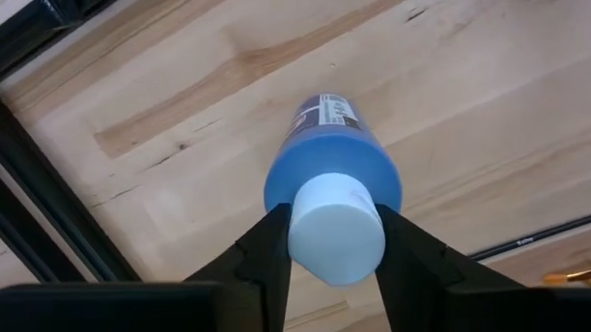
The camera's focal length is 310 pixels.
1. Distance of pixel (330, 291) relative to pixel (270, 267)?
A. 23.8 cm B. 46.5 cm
A
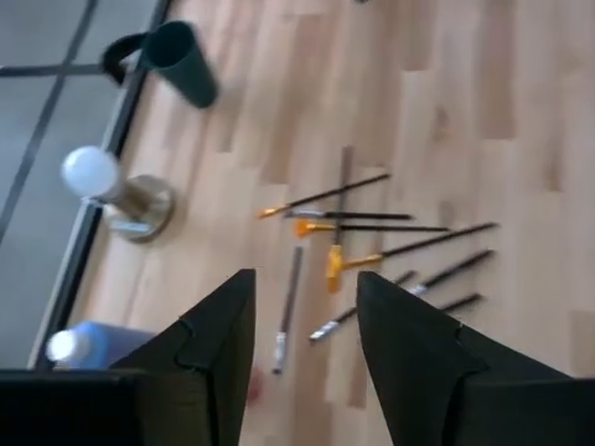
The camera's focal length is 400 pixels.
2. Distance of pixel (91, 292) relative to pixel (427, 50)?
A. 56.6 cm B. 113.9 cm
A
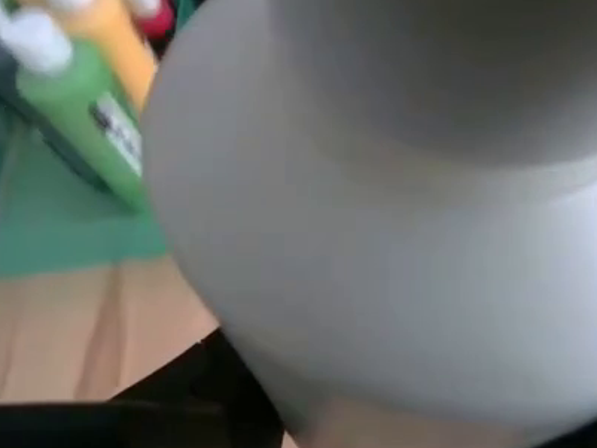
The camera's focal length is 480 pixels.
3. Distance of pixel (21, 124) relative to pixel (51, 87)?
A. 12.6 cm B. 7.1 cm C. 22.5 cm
C
